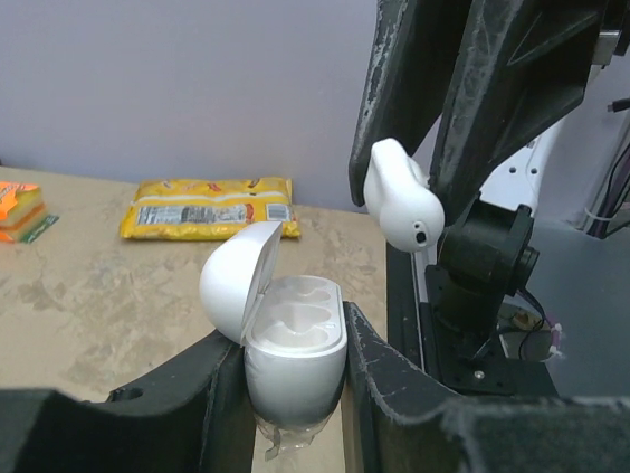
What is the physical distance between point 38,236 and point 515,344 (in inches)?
23.66

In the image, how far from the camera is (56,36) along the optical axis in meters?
0.671

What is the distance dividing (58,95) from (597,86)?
827 millimetres

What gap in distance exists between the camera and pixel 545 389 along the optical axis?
16.04 inches

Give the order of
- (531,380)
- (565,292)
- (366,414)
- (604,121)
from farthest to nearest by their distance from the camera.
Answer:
(604,121), (565,292), (531,380), (366,414)

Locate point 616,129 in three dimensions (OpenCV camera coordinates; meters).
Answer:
(0.440, -0.157, 0.621)

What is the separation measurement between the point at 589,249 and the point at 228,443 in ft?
2.303

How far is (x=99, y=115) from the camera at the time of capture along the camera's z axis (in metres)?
0.727

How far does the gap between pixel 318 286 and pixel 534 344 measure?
1.378ft

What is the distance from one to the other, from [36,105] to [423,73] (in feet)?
2.672

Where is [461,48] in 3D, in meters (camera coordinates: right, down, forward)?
(0.032, -0.041, 0.094)

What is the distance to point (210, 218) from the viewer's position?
1.999 ft

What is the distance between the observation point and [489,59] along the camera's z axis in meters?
0.091

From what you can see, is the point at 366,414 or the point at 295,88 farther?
the point at 295,88

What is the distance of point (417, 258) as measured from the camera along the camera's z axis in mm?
597

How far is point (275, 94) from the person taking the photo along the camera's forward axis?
0.670m

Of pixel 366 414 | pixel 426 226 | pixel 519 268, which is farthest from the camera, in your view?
pixel 519 268

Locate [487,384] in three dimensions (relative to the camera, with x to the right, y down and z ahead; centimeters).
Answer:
(16.5, 14.1, 40.9)

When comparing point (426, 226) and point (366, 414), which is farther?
point (426, 226)

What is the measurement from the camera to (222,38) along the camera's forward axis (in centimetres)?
63.8

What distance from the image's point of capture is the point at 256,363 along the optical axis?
9.6 cm

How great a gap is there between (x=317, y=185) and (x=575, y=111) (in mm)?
404

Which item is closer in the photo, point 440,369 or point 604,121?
point 440,369
